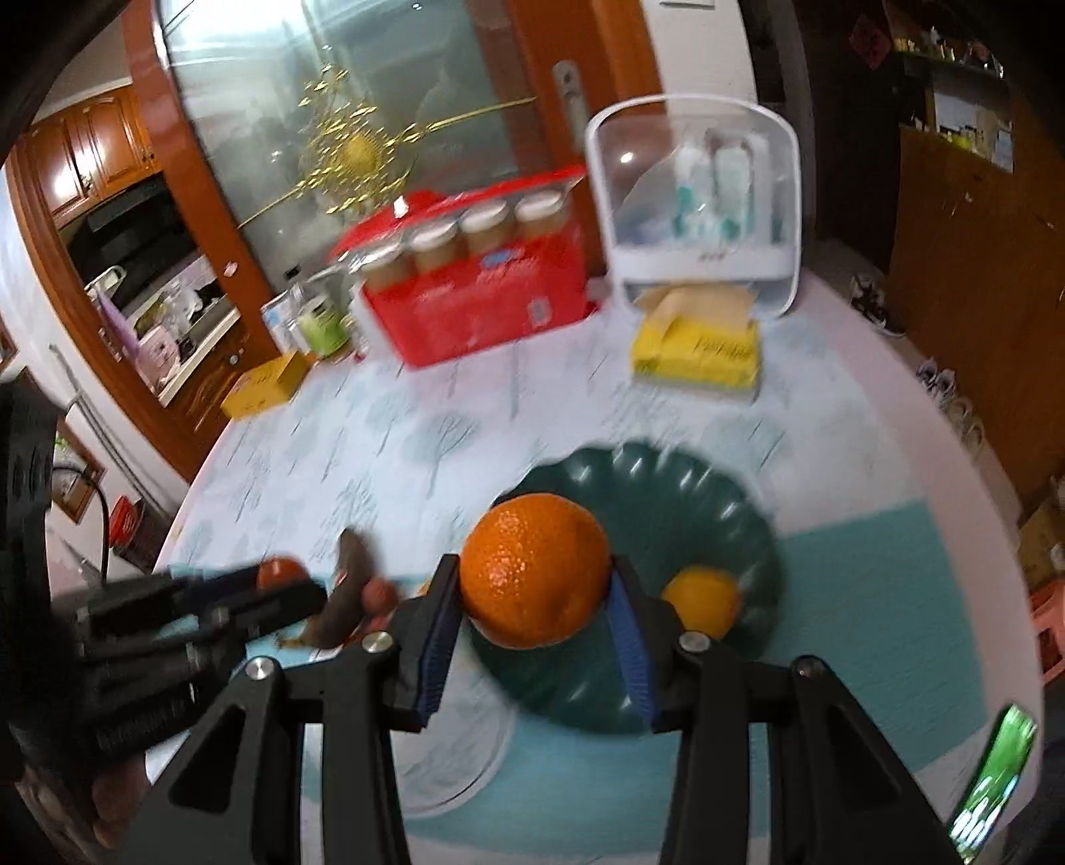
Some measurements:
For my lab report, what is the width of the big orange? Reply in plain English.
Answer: A gripper closing on the big orange needs an opening of about 4.0 centimeters.
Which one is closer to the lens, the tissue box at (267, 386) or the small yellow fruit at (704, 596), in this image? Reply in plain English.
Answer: Comparing how far the tissue box at (267, 386) and the small yellow fruit at (704, 596) are from the camera, the nearer is the small yellow fruit.
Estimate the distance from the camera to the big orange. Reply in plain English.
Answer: Along the camera's viewing axis, the big orange is 9.7 centimeters out.
